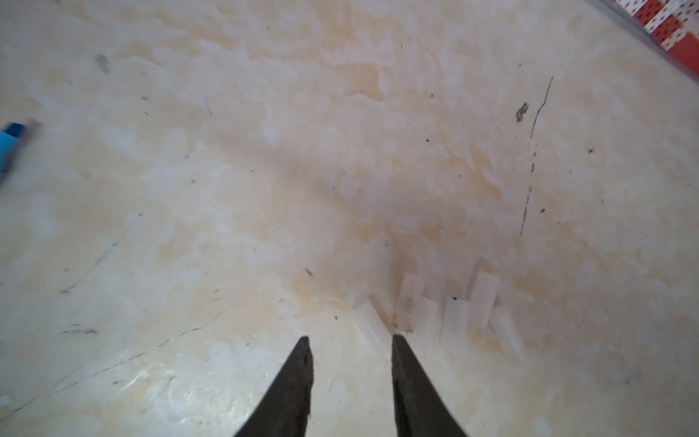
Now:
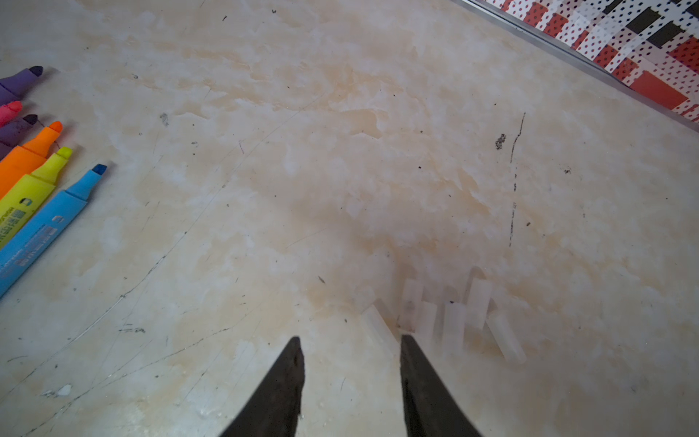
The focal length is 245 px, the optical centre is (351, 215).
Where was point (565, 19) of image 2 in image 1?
out of view
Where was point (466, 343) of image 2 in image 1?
[466, 340]
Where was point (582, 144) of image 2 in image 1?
[611, 118]
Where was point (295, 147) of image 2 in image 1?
[278, 109]
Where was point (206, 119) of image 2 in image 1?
[160, 67]
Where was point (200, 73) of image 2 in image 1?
[149, 1]
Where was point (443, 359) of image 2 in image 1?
[440, 357]
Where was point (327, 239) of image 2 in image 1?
[316, 224]
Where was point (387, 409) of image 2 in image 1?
[378, 410]
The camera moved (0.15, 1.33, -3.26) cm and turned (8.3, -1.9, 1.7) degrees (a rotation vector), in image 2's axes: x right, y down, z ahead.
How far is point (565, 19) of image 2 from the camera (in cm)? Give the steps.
In image 1: out of view, so can't triangulate
Estimated depth ≈ 32.4 cm
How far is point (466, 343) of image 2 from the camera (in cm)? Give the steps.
In image 1: (466, 340)
Lens distortion: small, but non-square pixels can throw off triangulation
Estimated depth ≈ 20.0 cm
